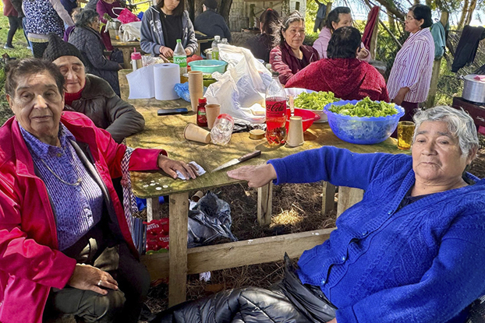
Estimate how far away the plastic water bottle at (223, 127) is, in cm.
244.9
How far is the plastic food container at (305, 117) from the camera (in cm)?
273.8
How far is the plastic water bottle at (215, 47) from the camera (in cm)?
434.4
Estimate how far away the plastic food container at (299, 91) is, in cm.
321.3
